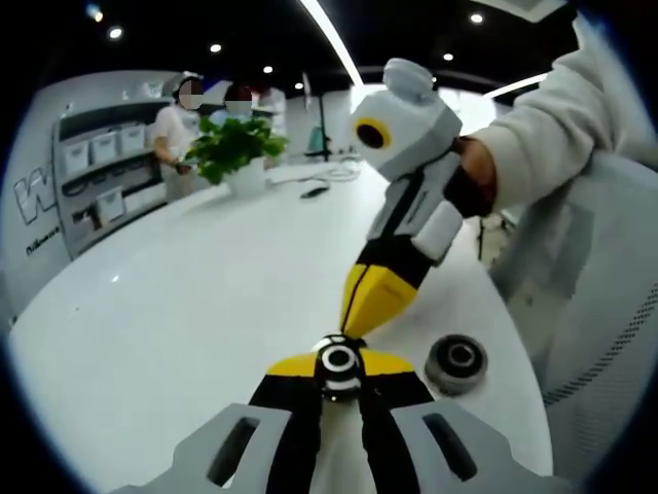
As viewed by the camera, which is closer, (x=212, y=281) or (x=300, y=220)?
(x=212, y=281)

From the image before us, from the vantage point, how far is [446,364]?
107 millimetres

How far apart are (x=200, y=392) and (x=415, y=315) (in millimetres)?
183

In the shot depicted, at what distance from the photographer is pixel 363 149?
0.158m

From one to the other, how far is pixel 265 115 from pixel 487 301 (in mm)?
4625

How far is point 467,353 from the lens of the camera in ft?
0.360

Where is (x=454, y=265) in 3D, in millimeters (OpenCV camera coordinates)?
(146, 15, 239)

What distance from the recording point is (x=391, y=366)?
0.086m

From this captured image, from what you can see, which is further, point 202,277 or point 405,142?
point 202,277

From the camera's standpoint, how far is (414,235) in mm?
118

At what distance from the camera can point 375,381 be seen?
7.6cm

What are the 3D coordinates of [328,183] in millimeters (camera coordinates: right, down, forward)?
(-24, -250, 767)

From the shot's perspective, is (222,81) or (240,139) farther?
(222,81)

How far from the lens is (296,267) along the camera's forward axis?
26.0 cm

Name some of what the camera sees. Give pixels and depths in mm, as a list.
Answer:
- wheel (339, 362): 123 mm

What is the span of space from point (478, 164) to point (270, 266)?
0.247 m

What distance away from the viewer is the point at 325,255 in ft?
0.919

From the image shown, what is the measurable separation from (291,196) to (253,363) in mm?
559
